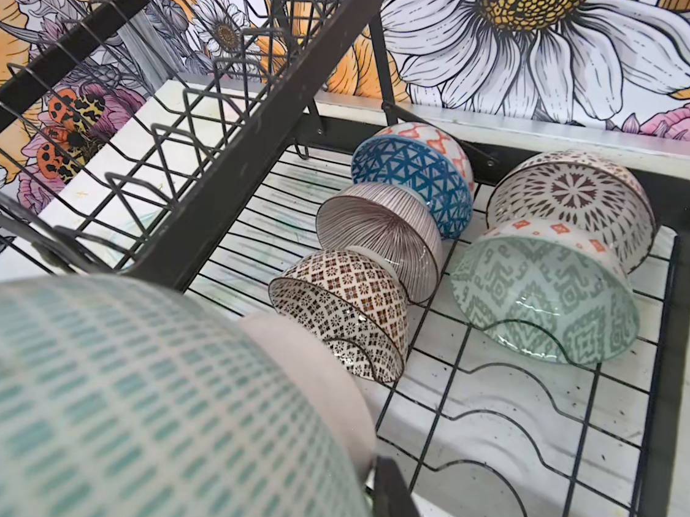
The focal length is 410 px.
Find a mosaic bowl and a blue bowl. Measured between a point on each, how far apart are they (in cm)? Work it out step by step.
Mosaic bowl: pixel (538, 279), depth ≈ 32.6 cm
Blue bowl: pixel (395, 159), depth ≈ 33.5 cm
Gap in the image plane ≈ 14.4 cm
Depth gap = 33.5 - 32.6 = 0.9 cm
Total distance = √(gap in the image plane² + depth gap²) = √(14.4² + 0.9²) = 14.4 cm
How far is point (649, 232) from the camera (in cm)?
27.9
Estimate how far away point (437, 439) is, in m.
0.302
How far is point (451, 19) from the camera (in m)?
0.445
